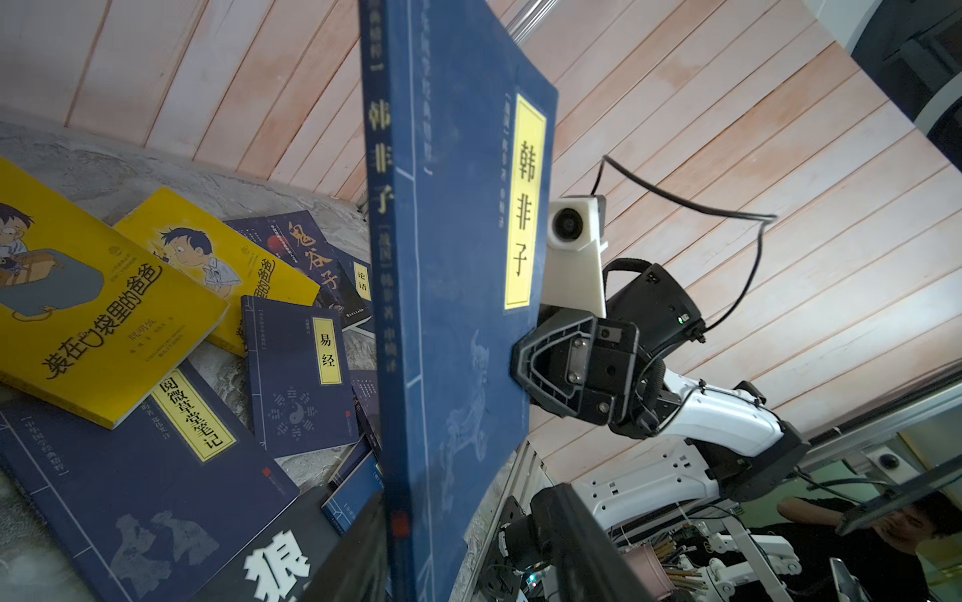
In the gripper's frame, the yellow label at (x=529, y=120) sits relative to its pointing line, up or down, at 9.0 centimetres up.
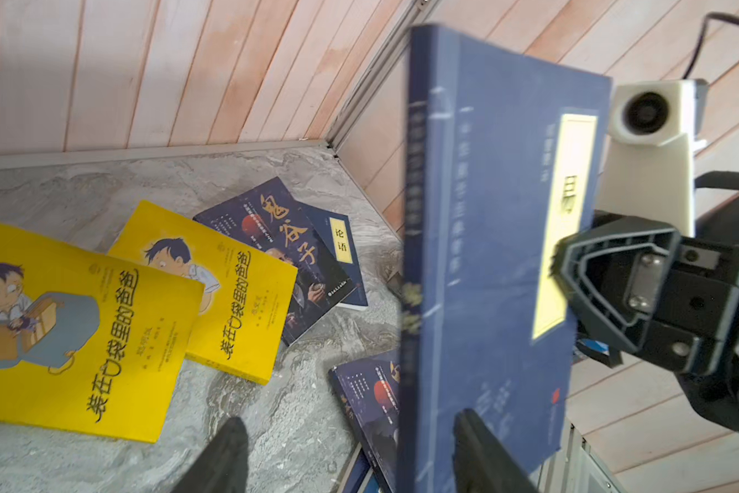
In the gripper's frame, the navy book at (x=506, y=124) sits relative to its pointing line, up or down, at 5.9 centimetres up.
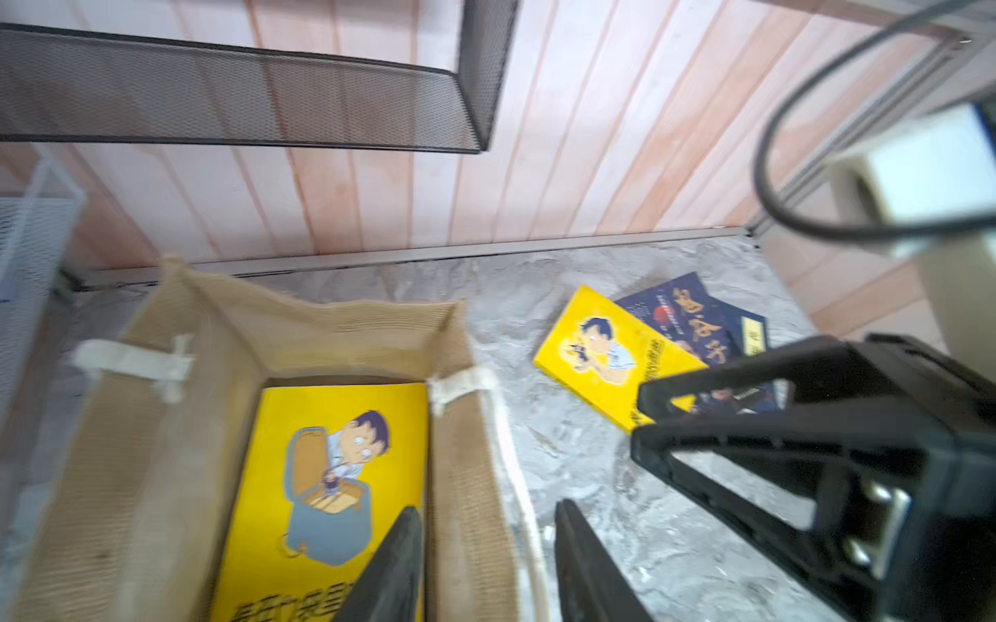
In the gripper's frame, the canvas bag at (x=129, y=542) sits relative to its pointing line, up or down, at 7.7 centimetres down.
